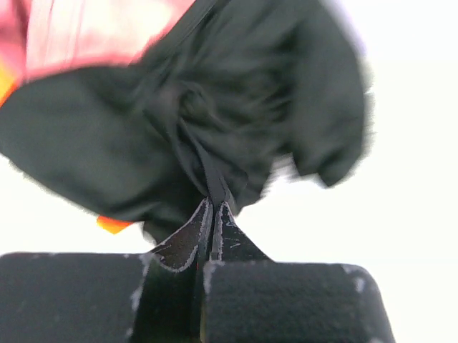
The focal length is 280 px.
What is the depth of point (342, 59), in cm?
26.4
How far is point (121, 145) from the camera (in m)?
0.228
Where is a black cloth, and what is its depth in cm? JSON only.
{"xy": [250, 82], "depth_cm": 27.0}
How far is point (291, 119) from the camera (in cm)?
27.5
